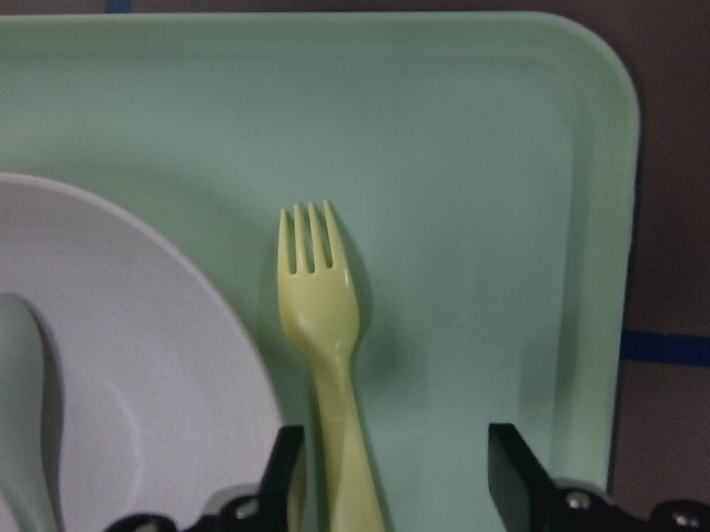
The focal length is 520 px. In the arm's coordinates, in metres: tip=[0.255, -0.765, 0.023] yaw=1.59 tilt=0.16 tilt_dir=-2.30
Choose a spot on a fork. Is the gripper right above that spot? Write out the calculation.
Fork: at (318, 310)
Where the gripper would land: (398, 437)
Offset right in the image ~ -0.025 m
Offset up in the image ~ 0.044 m
Image right, in the arm's axes = (cos(yaw), sin(yaw)) = (cos(1.59), sin(1.59)) = (-0.019, 1.000)
Image up, in the arm's axes = (-sin(yaw), cos(yaw)) = (-1.000, -0.019)
Move = offset right * image right + offset up * image up = -0.025 * (-0.019, 1.000) + 0.044 * (-1.000, -0.019) = (-0.044, -0.026) m
New position = tip + move = (0.255, -0.765) + (-0.044, -0.026) = (0.211, -0.791) m
Length of the move = sqrt((-0.044)**2 + (-0.026)**2) = 0.051 m
Lined up (within 0.02 m)? 0.051 >= 0.02, so no
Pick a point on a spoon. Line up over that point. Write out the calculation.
Spoon: at (23, 482)
Where the gripper would land: (398, 437)
Offset right in the image ~ -0.133 m
Offset up in the image ~ -0.015 m
Image right, in the arm's axes = (cos(yaw), sin(yaw)) = (cos(1.59), sin(1.59)) = (-0.019, 1.000)
Image up, in the arm's axes = (-sin(yaw), cos(yaw)) = (-1.000, -0.019)
Move = offset right * image right + offset up * image up = -0.133 * (-0.019, 1.000) + (-0.015) * (-1.000, -0.019) = (0.018, -0.133) m
New position = tip + move = (0.255, -0.765) + (0.018, -0.133) = (0.273, -0.898) m
Length of the move = sqrt(0.018**2 + (-0.133)**2) = 0.134 m
Lined up before the move (within 0.02 m)? 0.134 >= 0.02, so no
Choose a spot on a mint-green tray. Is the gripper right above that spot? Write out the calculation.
Mint-green tray: at (467, 139)
Where the gripper would land: (398, 437)
Offset right in the image ~ 0.025 m
Offset up in the image ~ 0.099 m
Image right, in the arm's axes = (cos(yaw), sin(yaw)) = (cos(1.59), sin(1.59)) = (-0.019, 1.000)
Image up, in the arm's axes = (-sin(yaw), cos(yaw)) = (-1.000, -0.019)
Move = offset right * image right + offset up * image up = 0.025 * (-0.019, 1.000) + 0.099 * (-1.000, -0.019) = (-0.099, 0.023) m
New position = tip + move = (0.255, -0.765) + (-0.099, 0.023) = (0.156, -0.742) m
Length of the move = sqrt((-0.099)**2 + 0.023**2) = 0.102 m
Lined up (within 0.02 m)? 0.102 >= 0.02, so no
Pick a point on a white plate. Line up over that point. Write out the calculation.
White plate: at (163, 418)
Where the gripper would land: (398, 437)
Offset right in the image ~ -0.082 m
Offset up in the image ~ 0.008 m
Image right, in the arm's axes = (cos(yaw), sin(yaw)) = (cos(1.59), sin(1.59)) = (-0.019, 1.000)
Image up, in the arm's axes = (-sin(yaw), cos(yaw)) = (-1.000, -0.019)
Move = offset right * image right + offset up * image up = -0.082 * (-0.019, 1.000) + 0.008 * (-1.000, -0.019) = (-0.006, -0.082) m
New position = tip + move = (0.255, -0.765) + (-0.006, -0.082) = (0.249, -0.847) m
Length of the move = sqrt((-0.006)**2 + (-0.082)**2) = 0.082 m
Lined up before the move (within 0.02 m)? 0.082 >= 0.02, so no
